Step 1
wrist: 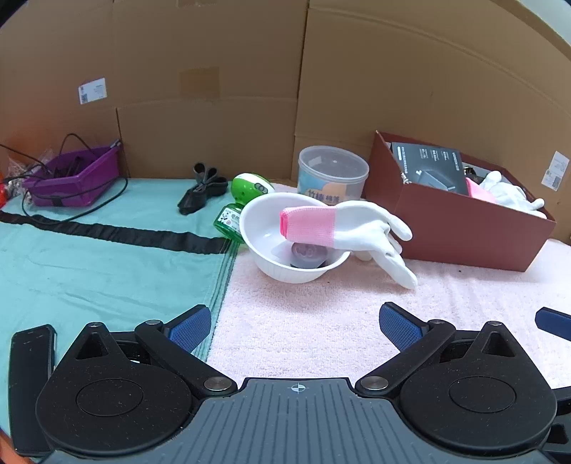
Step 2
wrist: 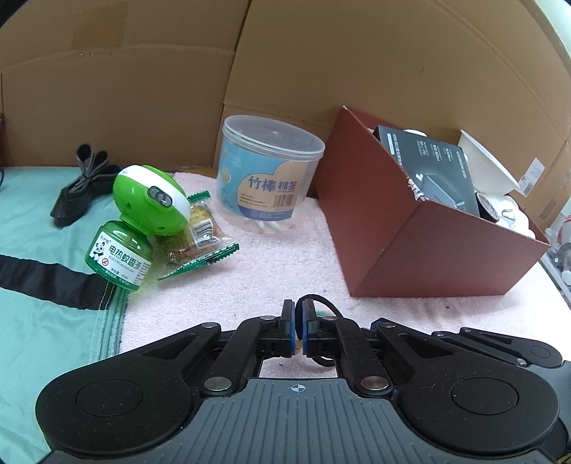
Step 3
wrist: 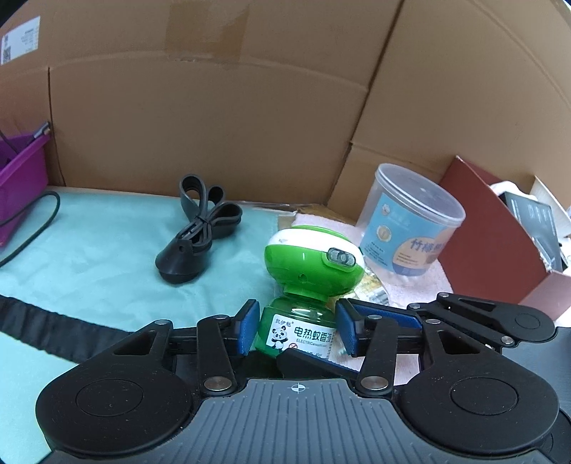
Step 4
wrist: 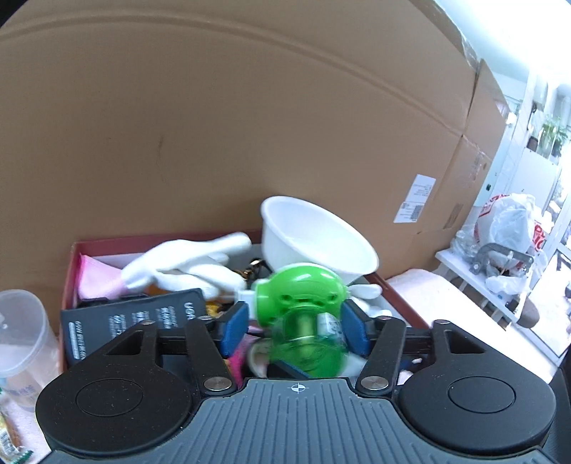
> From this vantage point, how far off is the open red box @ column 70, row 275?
Along the camera's viewing axis, the open red box @ column 70, row 275 is 5.7 inches out.
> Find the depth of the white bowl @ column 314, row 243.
From the lens, the white bowl @ column 314, row 243 is about 11.2 inches away.
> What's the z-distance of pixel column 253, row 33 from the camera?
Pixel column 253, row 33 sits 6.3 inches from the camera.
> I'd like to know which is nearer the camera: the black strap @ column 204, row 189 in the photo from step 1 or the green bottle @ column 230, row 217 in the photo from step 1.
Weighing the black strap @ column 204, row 189 in the photo from step 1 against the green bottle @ column 230, row 217 in the photo from step 1 for camera distance, the nearer is the green bottle.
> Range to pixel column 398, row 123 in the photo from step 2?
Pixel column 398, row 123 in the photo from step 2 has a depth from the camera of 11.7 inches.
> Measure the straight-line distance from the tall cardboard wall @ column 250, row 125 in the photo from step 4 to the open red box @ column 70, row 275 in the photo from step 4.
As the crow flies, the tall cardboard wall @ column 250, row 125 in the photo from step 4 to the open red box @ column 70, row 275 in the photo from step 4 is 7.5 inches.
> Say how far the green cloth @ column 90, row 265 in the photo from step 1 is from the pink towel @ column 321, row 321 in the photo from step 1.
Between the green cloth @ column 90, row 265 in the photo from step 1 and the pink towel @ column 321, row 321 in the photo from step 1, the distance is 11.6 inches.
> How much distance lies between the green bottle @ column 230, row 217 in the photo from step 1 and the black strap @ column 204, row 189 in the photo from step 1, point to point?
The green bottle @ column 230, row 217 in the photo from step 1 and the black strap @ column 204, row 189 in the photo from step 1 sit about 4.5 inches from each other.
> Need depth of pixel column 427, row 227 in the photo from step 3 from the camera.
The estimated depth of pixel column 427, row 227 in the photo from step 3 from the camera is 7.6 inches.
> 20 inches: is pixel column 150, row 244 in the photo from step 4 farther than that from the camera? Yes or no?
no
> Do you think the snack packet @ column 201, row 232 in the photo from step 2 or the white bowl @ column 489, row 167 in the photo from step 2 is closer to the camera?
Of the snack packet @ column 201, row 232 in the photo from step 2 and the white bowl @ column 489, row 167 in the photo from step 2, the one in front from the camera's view is the snack packet.
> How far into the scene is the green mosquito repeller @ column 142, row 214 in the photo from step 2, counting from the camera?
The distance from the camera to the green mosquito repeller @ column 142, row 214 in the photo from step 2 is 5.6 inches.
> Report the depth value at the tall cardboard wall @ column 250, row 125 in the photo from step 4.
The depth of the tall cardboard wall @ column 250, row 125 in the photo from step 4 is 8.3 inches.
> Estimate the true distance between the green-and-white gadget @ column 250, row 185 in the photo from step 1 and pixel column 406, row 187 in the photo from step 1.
The distance of the green-and-white gadget @ column 250, row 185 in the photo from step 1 from pixel column 406, row 187 in the photo from step 1 is about 6.8 inches.
